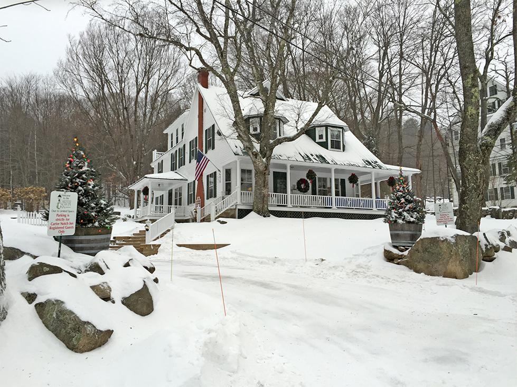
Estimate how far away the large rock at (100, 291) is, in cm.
464.1
